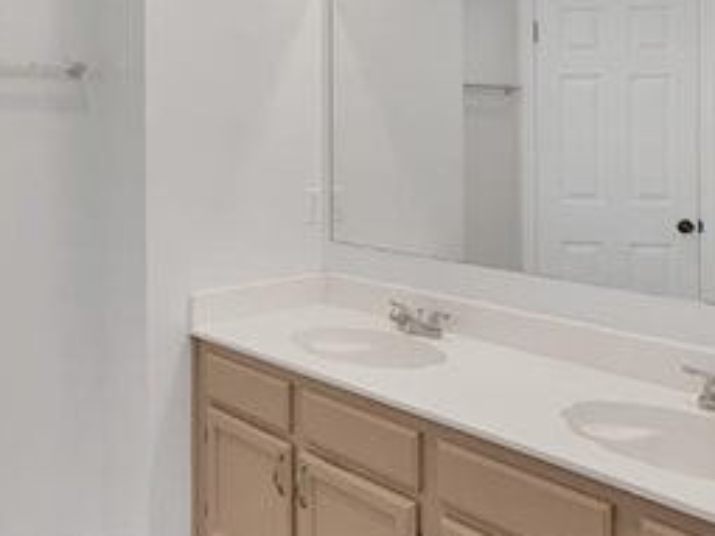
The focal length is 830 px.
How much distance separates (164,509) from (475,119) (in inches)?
57.9

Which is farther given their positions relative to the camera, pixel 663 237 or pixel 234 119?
pixel 234 119

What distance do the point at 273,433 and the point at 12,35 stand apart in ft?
4.45

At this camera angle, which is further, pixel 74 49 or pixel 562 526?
pixel 74 49

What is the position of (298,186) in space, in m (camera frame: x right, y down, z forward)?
(-0.20, -0.28, 2.75)

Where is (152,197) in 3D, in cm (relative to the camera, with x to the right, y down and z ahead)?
(-60, -21, 234)

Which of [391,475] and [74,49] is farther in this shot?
[74,49]

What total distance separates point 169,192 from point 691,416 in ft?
4.63

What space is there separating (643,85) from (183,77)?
4.06 ft

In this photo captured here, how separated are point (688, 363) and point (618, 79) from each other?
70 centimetres

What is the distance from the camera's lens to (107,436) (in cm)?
263

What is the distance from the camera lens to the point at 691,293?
2064 mm

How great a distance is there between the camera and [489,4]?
2.36 m

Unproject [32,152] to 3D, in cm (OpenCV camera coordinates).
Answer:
(-98, -34, 237)

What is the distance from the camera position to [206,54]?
2416mm

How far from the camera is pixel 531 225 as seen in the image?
235 centimetres

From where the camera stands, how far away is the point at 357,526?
6.91 ft

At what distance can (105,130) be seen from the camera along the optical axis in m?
2.44

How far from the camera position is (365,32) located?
8.76 feet

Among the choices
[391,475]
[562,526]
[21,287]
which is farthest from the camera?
[21,287]

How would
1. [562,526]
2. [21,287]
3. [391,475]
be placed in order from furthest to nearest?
[21,287] > [391,475] > [562,526]

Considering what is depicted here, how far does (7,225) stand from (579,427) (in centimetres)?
161

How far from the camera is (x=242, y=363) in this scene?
7.73 feet
